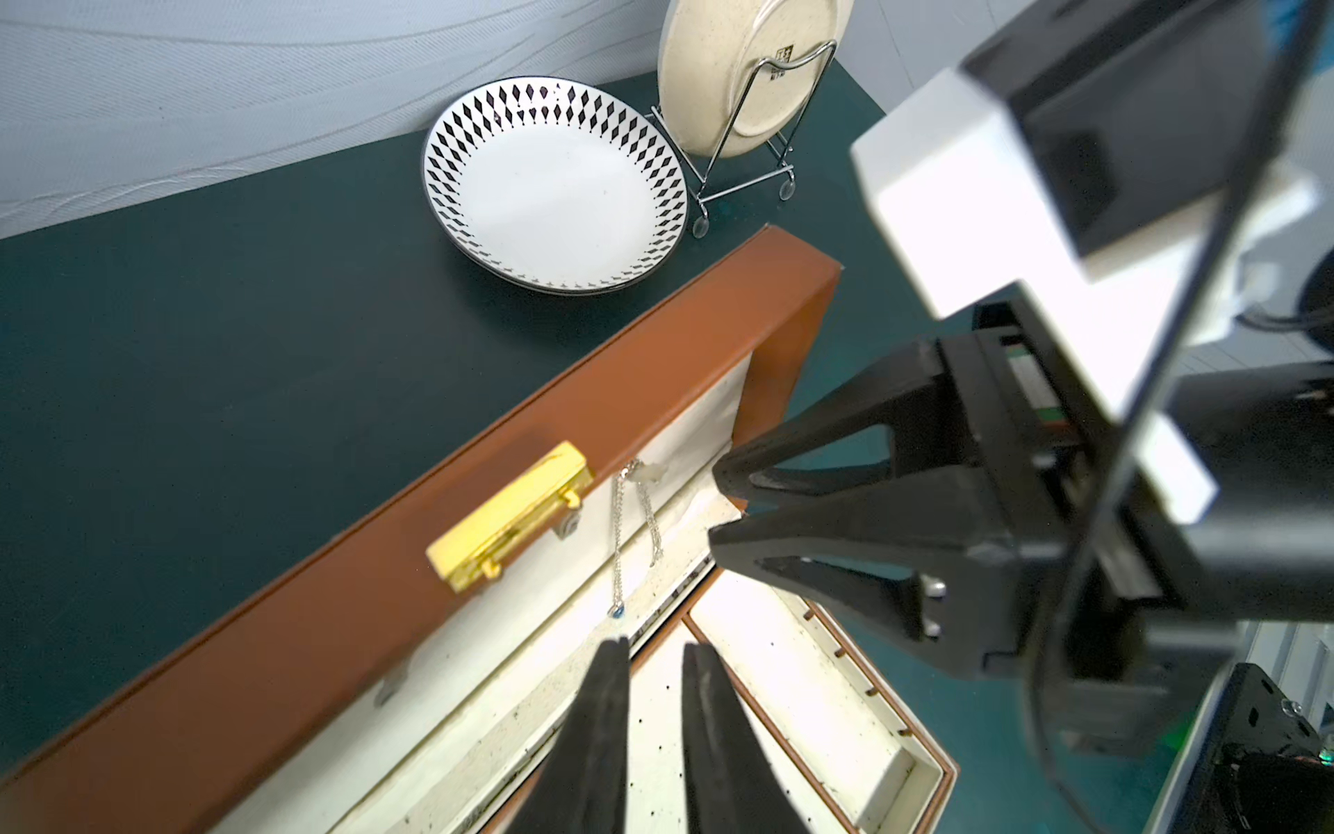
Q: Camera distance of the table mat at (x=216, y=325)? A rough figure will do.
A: approximately 30 cm
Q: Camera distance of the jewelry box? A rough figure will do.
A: approximately 8 cm
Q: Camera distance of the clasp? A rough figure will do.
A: approximately 9 cm
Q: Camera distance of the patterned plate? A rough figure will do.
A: approximately 40 cm
